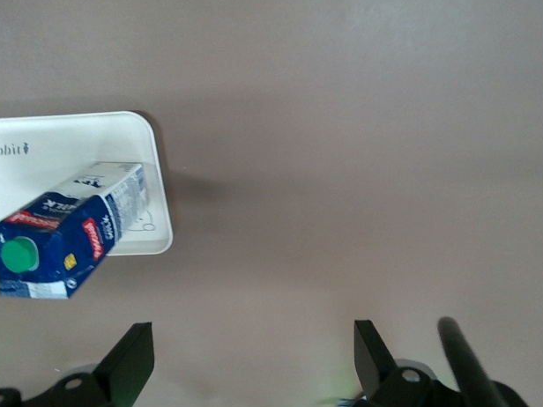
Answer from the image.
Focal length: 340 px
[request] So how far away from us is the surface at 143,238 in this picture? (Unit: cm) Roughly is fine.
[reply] 54cm.
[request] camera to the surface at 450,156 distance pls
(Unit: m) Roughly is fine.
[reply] 0.47m.
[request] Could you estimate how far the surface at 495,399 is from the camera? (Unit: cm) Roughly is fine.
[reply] 9cm.
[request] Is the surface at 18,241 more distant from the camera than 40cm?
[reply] No.
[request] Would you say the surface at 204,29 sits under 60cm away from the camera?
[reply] Yes.
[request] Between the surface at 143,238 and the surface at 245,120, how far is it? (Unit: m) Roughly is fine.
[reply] 0.25m.
